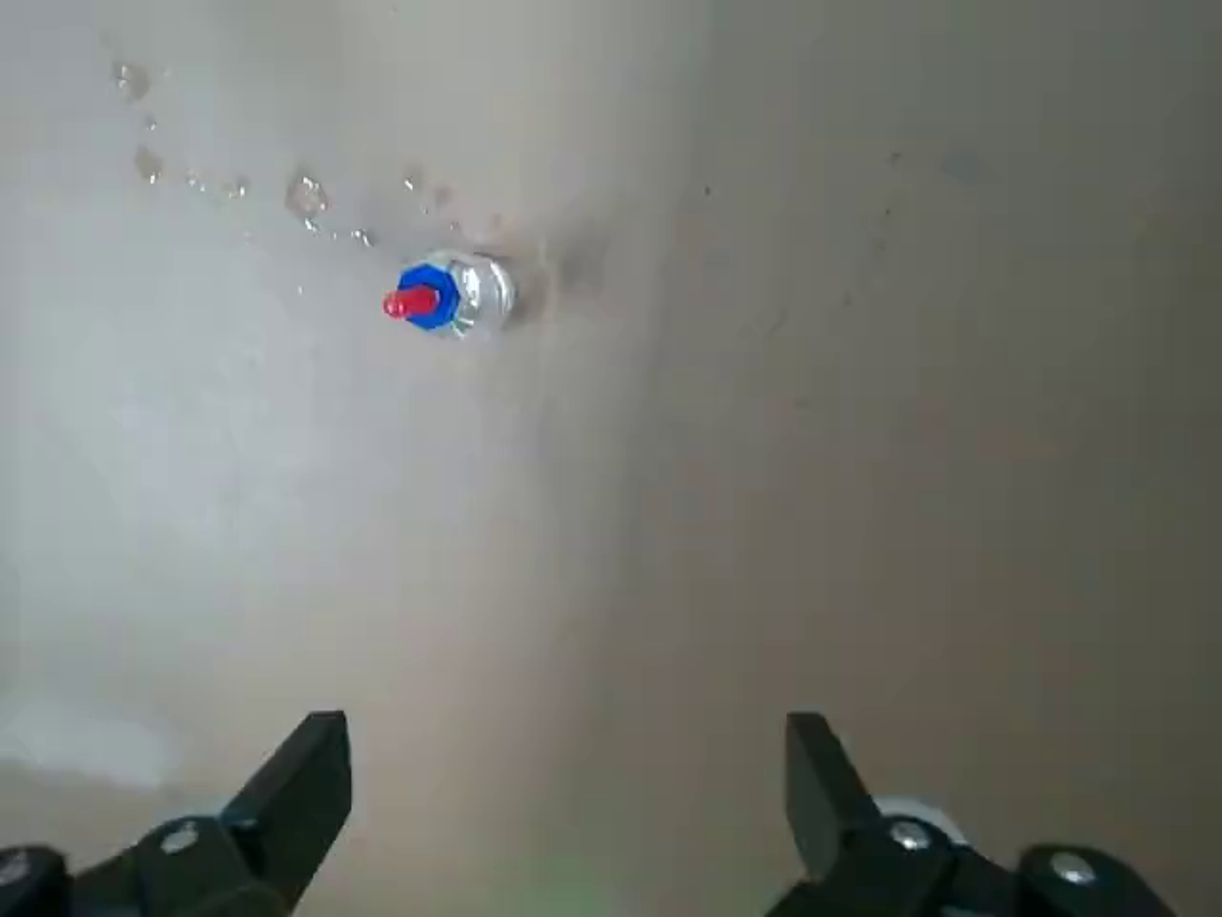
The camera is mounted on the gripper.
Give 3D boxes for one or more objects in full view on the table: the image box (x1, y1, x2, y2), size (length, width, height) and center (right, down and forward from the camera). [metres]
- clear plastic bottle: [384, 250, 516, 338], [0.046, 0.045, 0.120], [-0.089, -0.102, 0.457] m

